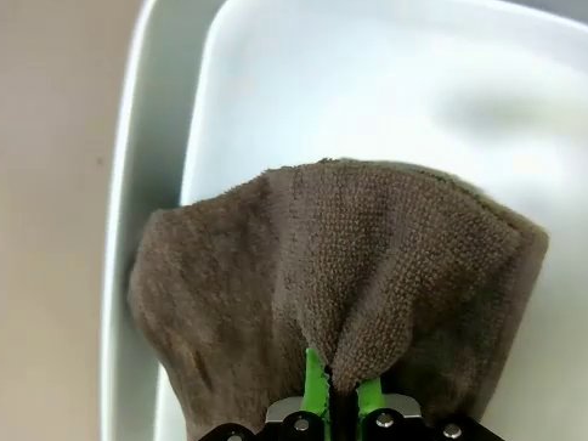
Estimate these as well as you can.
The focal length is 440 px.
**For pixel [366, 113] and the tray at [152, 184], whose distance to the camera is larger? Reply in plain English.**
The more distant is the tray at [152, 184].

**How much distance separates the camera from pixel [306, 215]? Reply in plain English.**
About 13 cm from the camera.

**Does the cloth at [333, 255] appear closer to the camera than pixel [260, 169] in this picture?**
Yes

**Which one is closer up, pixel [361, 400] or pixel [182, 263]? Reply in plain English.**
The nearer one is pixel [361, 400].

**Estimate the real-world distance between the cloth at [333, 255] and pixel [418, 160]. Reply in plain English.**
The distance is about 5 cm.

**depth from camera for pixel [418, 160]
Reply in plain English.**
14 cm from the camera.

